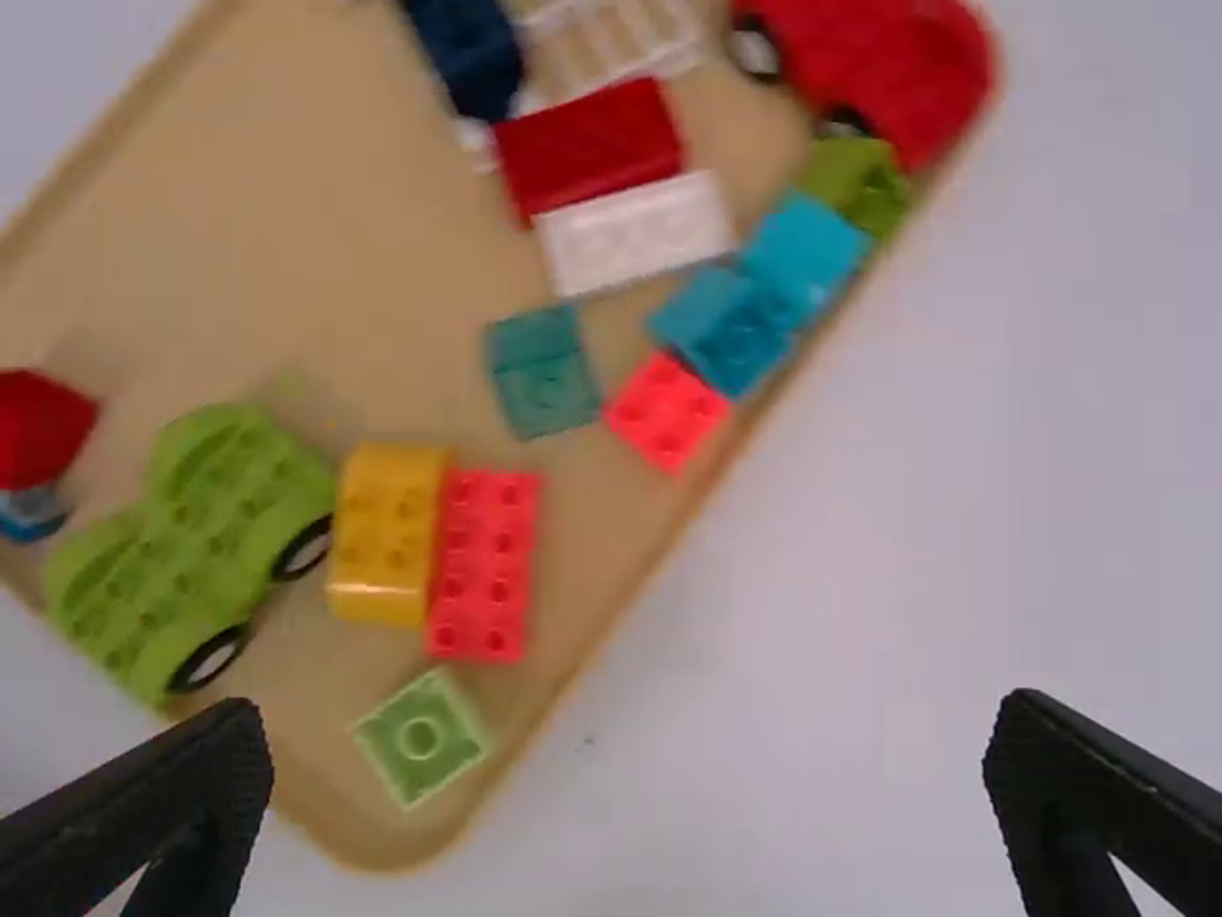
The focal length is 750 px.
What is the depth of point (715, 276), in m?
0.25
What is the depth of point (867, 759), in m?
0.26
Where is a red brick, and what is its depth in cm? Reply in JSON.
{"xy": [484, 574], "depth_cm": 25.4}
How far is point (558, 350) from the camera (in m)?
0.25
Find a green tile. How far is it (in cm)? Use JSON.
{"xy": [424, 738], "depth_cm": 23.7}
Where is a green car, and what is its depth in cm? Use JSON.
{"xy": [191, 553], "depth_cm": 24.2}
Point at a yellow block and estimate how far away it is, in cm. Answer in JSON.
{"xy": [388, 537], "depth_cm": 24.6}
